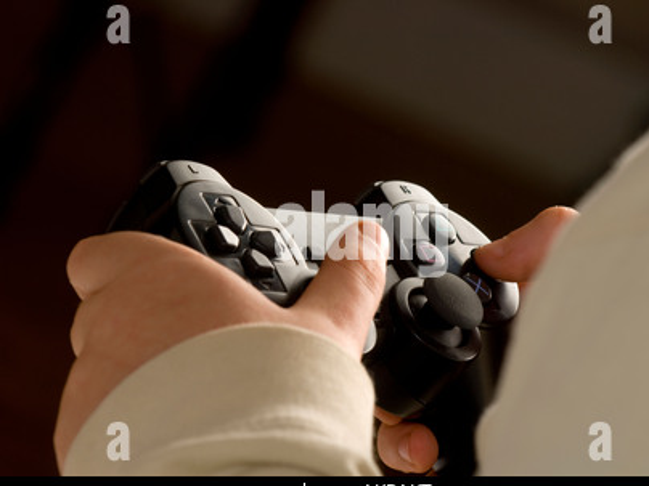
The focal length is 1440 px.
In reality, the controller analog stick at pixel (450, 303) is 0.9 inches wide.
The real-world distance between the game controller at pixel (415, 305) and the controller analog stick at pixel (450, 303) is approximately 0.5 inches.
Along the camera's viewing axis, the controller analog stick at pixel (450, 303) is 18.5 inches out.
